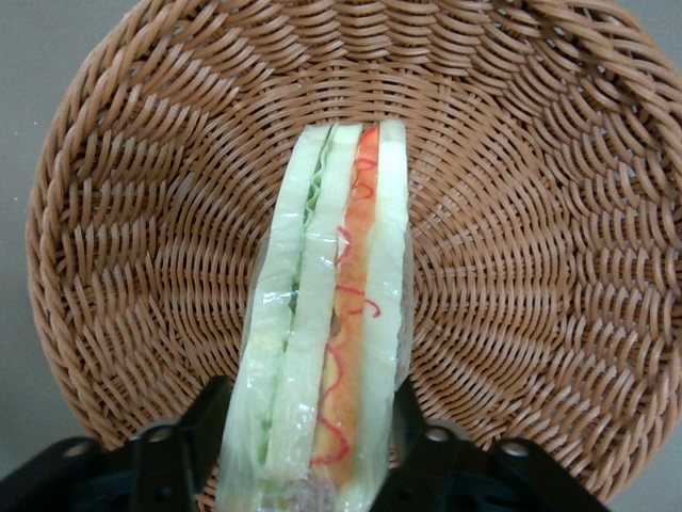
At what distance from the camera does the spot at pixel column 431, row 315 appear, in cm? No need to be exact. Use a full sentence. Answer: From the look of it, the spot at pixel column 431, row 315 is 22 cm from the camera.
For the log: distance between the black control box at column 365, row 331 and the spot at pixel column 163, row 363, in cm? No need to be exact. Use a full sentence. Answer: I can't tell, because I don't see any black control box.
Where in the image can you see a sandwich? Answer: column 331, row 321
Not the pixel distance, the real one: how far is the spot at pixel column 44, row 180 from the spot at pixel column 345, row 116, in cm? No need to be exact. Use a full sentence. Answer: A string stretched from the spot at pixel column 44, row 180 to the spot at pixel column 345, row 116 would measure 13 cm.
